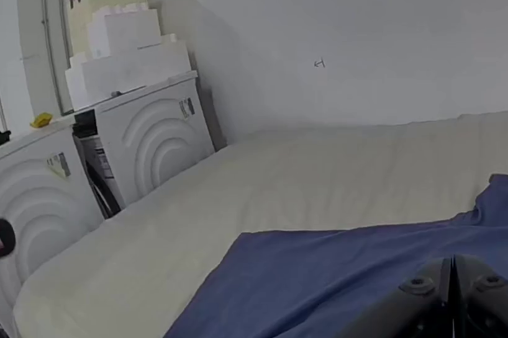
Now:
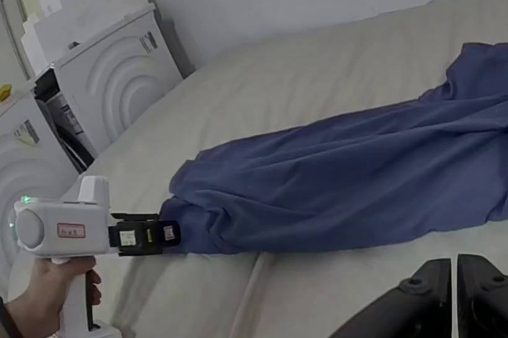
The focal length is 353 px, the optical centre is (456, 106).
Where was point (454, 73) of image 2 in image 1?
[482, 201]
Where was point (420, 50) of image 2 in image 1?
[450, 169]
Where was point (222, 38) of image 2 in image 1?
[257, 118]
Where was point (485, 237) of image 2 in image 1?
out of view
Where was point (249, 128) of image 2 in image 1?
[290, 220]
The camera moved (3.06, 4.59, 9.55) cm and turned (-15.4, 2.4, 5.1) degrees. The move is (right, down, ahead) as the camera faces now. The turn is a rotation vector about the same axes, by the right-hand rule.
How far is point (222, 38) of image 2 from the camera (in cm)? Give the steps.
In image 1: (257, 118)
Lens distortion: too large to triangulate
Depth ≈ 128.6 cm
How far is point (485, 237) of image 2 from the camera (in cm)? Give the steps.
In image 1: out of view, so can't triangulate
Depth ≈ 31.4 cm
